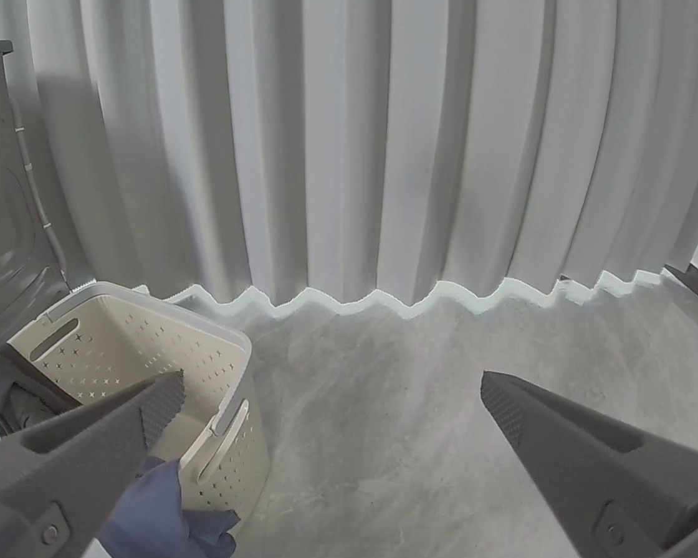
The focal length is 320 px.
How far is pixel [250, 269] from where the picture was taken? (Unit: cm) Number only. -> 98.7
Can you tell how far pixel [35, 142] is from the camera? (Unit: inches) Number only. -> 23.0
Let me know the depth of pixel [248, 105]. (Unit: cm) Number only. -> 65.5
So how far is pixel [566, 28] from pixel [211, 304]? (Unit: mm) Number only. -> 1310
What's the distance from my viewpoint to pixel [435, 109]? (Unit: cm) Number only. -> 66.6
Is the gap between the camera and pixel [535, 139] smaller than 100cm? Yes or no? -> Yes.
